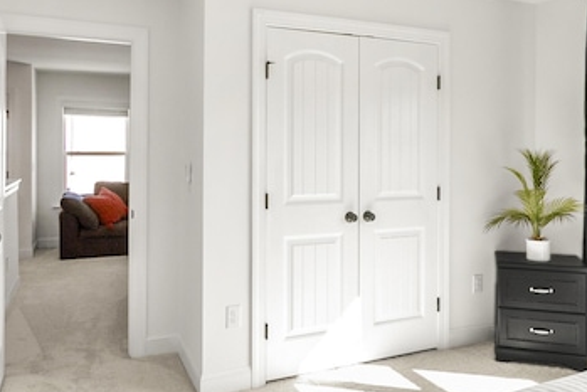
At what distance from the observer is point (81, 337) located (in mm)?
3855

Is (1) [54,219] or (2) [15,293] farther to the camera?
(1) [54,219]

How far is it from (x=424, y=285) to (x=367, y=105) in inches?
49.7

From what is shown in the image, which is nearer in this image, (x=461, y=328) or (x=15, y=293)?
(x=461, y=328)

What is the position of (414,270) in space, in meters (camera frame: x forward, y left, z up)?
(3.53, -0.80, -0.48)

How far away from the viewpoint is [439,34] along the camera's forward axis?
3.43 m

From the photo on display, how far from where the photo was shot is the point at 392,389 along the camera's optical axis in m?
3.03

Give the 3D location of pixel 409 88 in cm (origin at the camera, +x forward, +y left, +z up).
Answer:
(339, -76, 71)

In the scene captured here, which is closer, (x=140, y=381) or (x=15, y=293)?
(x=140, y=381)

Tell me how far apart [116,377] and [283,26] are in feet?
7.39

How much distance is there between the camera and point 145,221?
3.56 meters

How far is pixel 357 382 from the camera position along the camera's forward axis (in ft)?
10.2

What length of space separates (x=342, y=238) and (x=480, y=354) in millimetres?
1231

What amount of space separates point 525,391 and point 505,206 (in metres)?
2.47

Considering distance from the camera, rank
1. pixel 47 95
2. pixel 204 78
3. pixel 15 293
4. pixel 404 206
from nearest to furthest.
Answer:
pixel 204 78 → pixel 404 206 → pixel 15 293 → pixel 47 95

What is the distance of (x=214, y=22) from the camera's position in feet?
9.34

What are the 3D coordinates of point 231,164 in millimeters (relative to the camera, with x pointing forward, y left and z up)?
(2973, 346, 186)

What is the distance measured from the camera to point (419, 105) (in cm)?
343

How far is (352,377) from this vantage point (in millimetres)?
3191

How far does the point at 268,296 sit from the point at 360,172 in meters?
0.93

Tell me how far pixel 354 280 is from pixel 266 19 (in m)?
1.66

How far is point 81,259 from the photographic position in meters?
6.42

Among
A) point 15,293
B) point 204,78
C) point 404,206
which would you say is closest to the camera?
point 204,78
